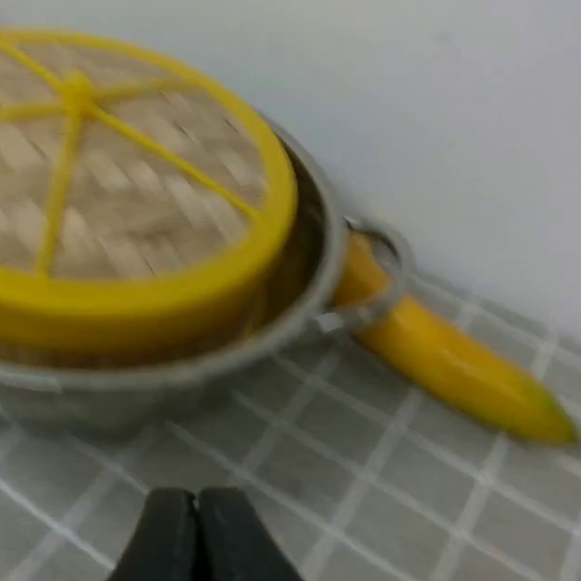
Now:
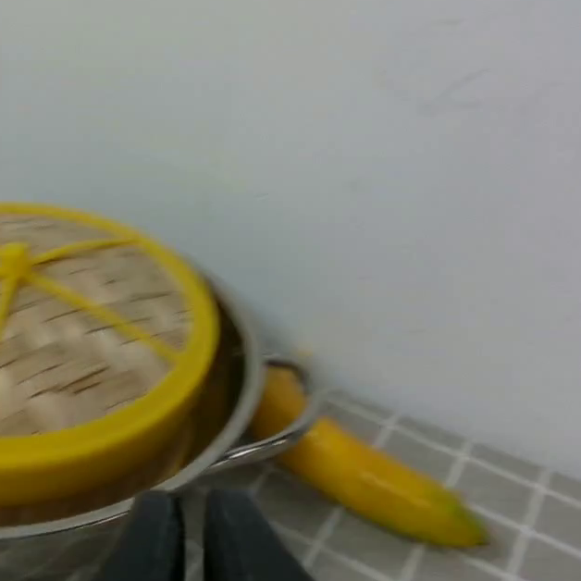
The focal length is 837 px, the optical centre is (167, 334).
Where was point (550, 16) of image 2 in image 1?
out of view
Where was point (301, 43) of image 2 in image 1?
out of view
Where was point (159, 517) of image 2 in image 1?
on the gripper
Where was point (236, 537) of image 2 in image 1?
on the gripper
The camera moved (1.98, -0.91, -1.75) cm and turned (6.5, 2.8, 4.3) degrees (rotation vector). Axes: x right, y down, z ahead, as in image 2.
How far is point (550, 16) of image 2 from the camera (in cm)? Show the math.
Same point in image 1: out of view, so can't triangulate
Depth by eye ≈ 42.1 cm
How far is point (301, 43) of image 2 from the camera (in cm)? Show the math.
Same point in image 1: out of view, so can't triangulate
Depth by eye ≈ 48.6 cm
